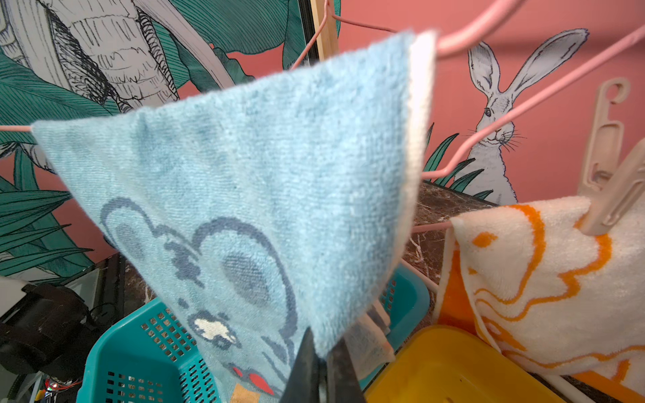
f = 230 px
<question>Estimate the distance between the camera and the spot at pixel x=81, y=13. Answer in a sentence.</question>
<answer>From the look of it, the spot at pixel x=81, y=13 is 437mm from the camera.</answer>
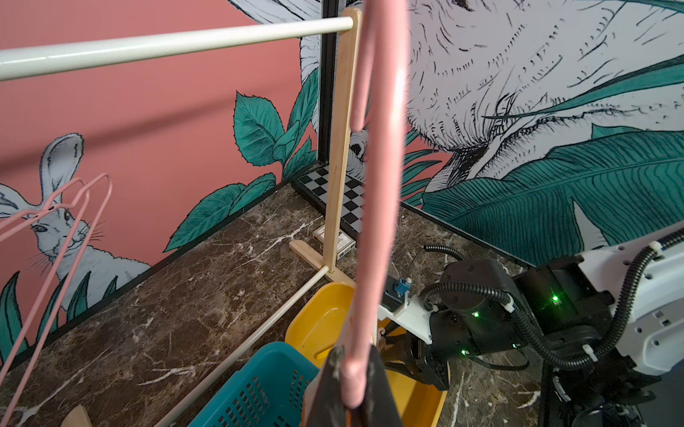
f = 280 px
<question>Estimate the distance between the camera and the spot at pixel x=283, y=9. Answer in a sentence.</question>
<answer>From the look of it, the spot at pixel x=283, y=9 is 631mm from the camera.</answer>
